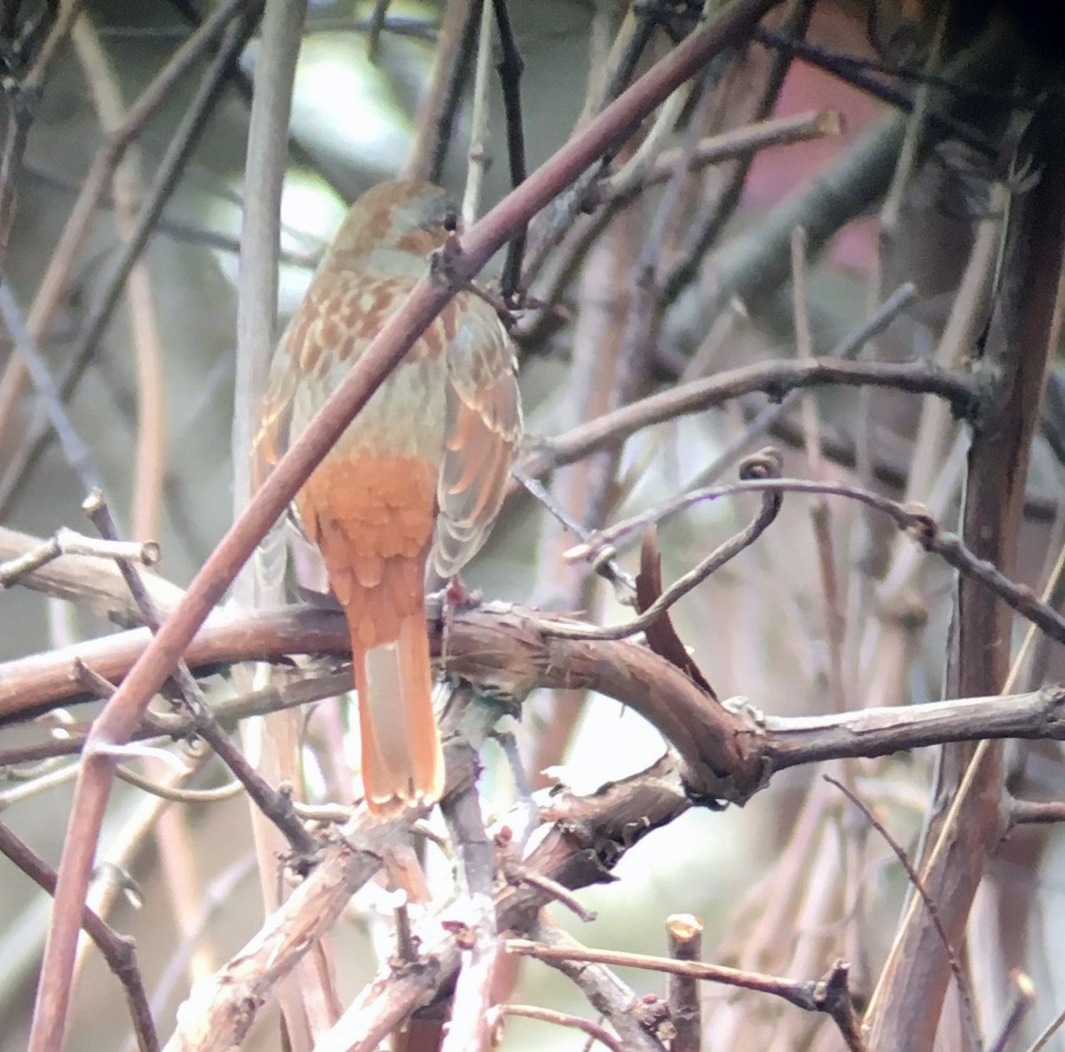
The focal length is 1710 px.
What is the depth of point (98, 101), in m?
0.61
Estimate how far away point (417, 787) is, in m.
0.42
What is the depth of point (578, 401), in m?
0.67
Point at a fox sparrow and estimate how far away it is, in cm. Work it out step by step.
Pixel: (393, 466)
Opposite edges: (393, 185), (398, 807)
Span in pixels = √((398 - 393)² + (807 - 185)²) = 622 px
Actual span ≈ 17.6 cm
Depth = focal length × actual span / span in pixels = 1710 × 17.6 / 622 = 48.4 cm
